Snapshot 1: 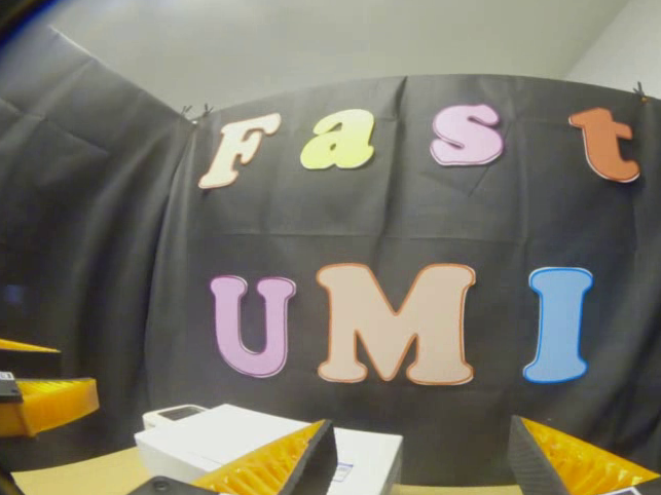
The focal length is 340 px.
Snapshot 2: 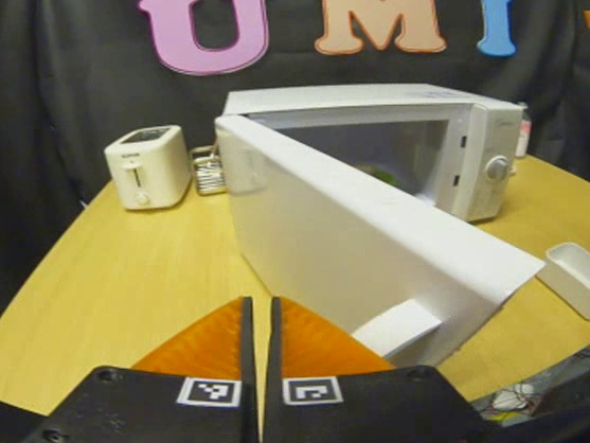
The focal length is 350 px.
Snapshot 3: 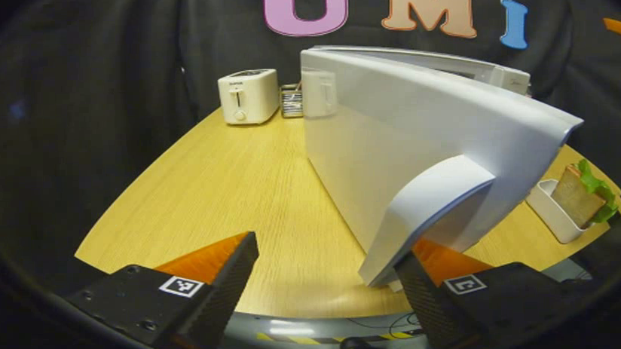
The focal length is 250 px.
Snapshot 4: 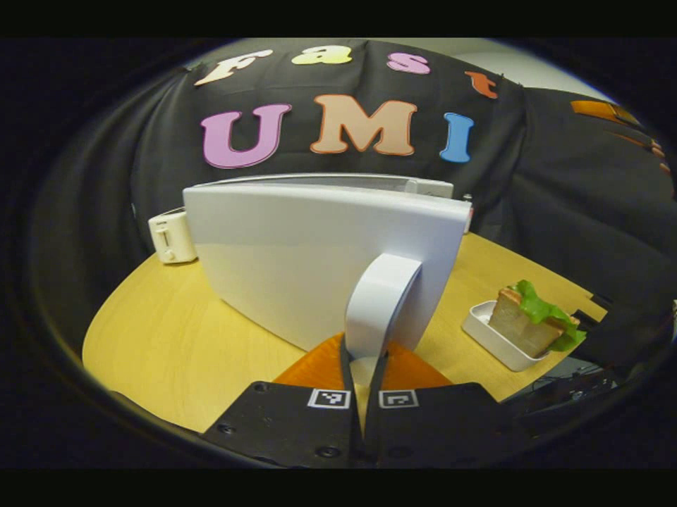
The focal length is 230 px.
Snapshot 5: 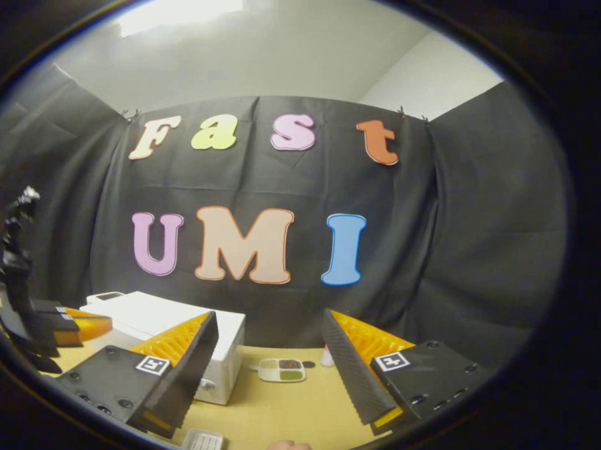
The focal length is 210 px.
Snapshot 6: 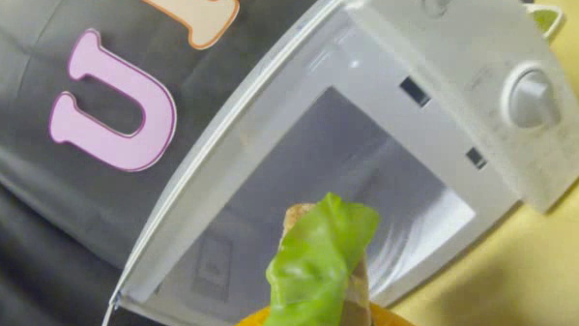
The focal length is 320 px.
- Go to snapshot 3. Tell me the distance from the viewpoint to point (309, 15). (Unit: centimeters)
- around 59.1 cm
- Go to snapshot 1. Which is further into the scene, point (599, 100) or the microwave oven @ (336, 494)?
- point (599, 100)
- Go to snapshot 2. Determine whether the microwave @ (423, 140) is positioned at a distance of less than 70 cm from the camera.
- yep
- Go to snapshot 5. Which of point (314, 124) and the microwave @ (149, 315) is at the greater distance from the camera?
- point (314, 124)
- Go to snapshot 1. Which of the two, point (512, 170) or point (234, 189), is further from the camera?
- point (234, 189)
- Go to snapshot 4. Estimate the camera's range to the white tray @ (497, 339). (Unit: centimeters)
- around 22.8 cm
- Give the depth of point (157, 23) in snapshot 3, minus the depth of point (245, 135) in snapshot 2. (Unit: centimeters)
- 23.6 cm
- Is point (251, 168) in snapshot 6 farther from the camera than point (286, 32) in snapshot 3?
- nope
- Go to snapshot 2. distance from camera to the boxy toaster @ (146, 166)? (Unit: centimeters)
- around 55.0 cm
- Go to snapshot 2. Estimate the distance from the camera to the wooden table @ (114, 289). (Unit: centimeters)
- around 40.4 cm
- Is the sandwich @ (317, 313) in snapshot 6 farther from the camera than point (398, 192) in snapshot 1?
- nope
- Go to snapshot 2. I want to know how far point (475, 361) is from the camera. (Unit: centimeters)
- around 29.3 cm
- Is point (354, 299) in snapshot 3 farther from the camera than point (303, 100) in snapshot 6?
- yep
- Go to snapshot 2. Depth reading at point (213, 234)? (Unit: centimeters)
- around 54.2 cm
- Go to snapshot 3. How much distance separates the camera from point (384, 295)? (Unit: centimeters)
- around 21.7 cm
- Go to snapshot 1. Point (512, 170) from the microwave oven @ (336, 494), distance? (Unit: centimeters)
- around 83.9 cm
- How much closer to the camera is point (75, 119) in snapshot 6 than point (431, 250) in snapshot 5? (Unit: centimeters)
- 22.5 cm
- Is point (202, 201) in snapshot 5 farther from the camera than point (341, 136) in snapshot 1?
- nope
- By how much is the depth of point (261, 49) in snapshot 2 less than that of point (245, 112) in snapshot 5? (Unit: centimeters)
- 12.6 cm
